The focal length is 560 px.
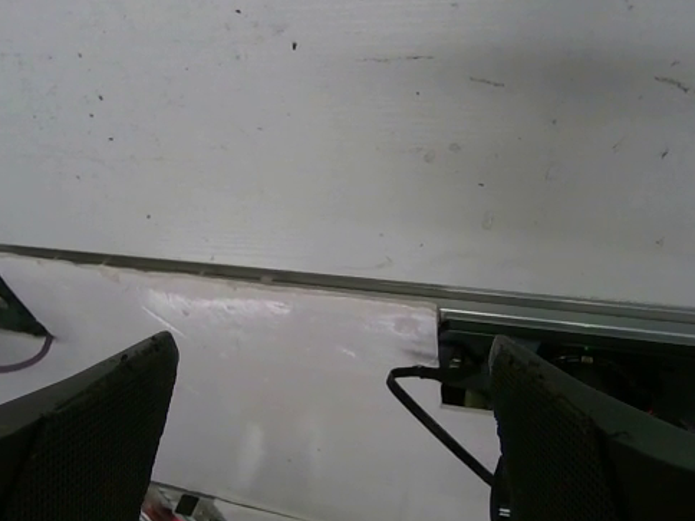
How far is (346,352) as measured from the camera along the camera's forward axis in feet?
1.485

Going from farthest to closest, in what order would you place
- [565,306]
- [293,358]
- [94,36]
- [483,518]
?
[483,518]
[293,358]
[565,306]
[94,36]

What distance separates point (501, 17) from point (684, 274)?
18.0cm

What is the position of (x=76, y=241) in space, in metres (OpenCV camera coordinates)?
(-0.221, -0.015, 0.460)

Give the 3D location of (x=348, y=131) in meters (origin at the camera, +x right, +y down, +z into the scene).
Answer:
(0.000, -0.071, 0.312)

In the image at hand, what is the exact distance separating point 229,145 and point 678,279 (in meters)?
0.274

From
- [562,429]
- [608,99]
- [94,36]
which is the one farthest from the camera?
[94,36]

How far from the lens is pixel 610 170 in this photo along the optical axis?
282 mm

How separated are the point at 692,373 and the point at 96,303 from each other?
480mm

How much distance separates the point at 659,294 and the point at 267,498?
611 mm

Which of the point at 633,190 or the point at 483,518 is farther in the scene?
the point at 483,518

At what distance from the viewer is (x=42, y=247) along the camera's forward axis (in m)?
0.480

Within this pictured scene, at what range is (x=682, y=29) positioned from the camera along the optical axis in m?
0.230

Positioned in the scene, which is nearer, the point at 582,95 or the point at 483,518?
the point at 582,95

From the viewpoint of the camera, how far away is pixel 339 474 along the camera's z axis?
0.634m

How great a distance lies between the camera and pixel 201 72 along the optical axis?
0.312m

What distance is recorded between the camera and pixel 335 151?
324 mm

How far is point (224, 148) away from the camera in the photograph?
0.346m

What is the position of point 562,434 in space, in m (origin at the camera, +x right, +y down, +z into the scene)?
(0.037, 0.030, 0.094)

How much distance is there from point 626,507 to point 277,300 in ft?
1.211

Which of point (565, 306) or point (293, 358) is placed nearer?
point (565, 306)

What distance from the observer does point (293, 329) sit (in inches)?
17.80

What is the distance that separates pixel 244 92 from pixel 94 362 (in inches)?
16.40
